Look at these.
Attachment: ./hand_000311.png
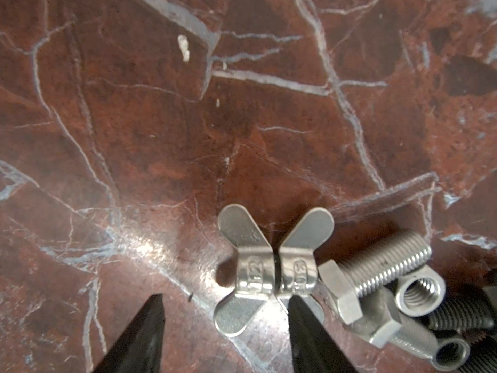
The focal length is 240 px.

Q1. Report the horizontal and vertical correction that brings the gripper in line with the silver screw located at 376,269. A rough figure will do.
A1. right: 0.07 m; up: 0.01 m

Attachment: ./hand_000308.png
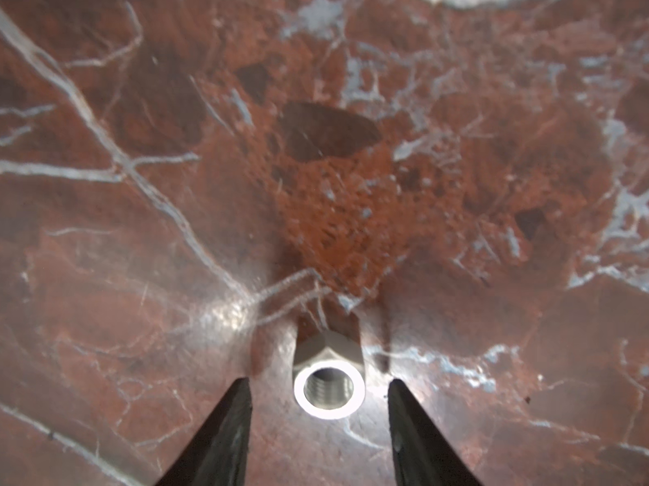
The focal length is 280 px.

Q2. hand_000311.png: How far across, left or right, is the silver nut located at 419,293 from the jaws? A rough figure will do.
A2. right: 0.09 m

